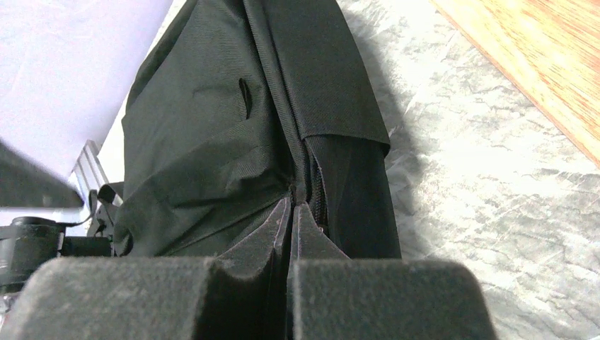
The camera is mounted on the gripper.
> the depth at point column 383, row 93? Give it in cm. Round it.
Around 26 cm
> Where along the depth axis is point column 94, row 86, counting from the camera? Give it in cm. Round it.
Around 59 cm
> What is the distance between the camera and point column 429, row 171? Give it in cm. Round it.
Around 23 cm
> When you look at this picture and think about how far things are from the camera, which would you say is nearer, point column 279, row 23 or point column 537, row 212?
Point column 537, row 212
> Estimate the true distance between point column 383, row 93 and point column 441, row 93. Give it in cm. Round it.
Around 5 cm
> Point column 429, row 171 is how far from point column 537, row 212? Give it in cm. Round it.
Around 7 cm
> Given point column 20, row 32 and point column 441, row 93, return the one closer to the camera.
Point column 441, row 93
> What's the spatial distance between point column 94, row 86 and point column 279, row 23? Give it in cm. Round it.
Around 54 cm
